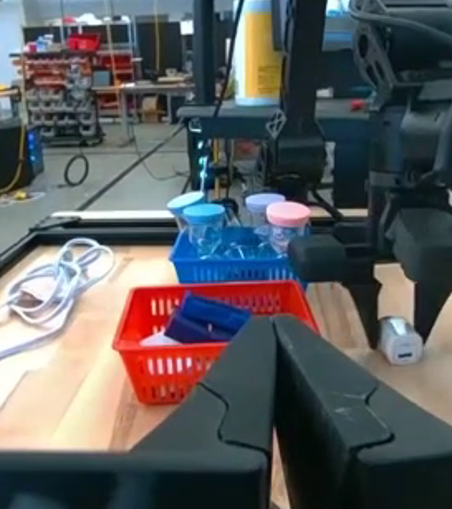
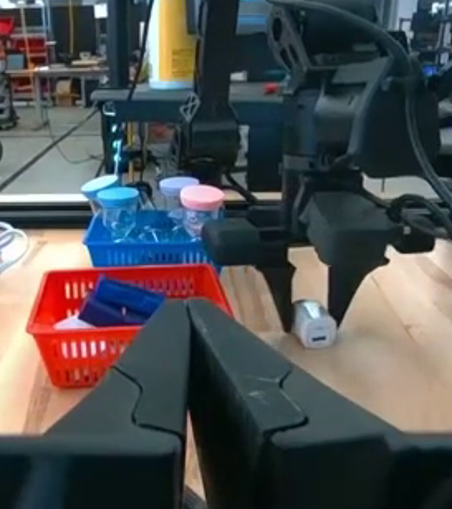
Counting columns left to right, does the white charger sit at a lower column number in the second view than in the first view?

Yes.

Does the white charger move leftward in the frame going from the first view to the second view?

Yes.

